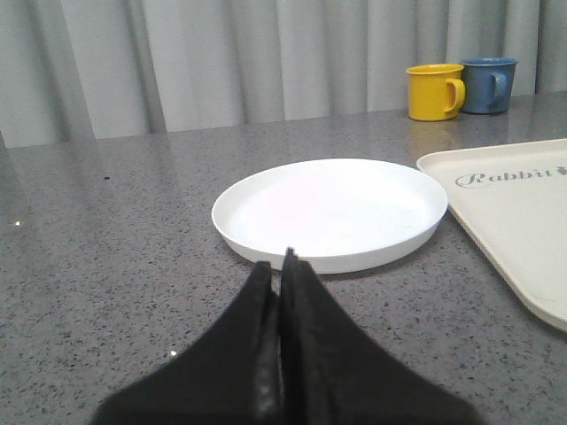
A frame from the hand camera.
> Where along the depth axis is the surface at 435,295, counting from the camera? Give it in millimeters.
The camera is 252 mm from the surface at 435,295.
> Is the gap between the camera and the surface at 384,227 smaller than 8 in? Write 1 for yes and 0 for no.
0
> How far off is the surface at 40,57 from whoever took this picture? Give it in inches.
That's 26.5 in.
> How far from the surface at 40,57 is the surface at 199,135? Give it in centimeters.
It's about 27.2 cm.
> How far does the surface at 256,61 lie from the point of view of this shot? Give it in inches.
Close to 26.8 in.
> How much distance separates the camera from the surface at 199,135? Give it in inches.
Roughly 26.6 in from the viewpoint.
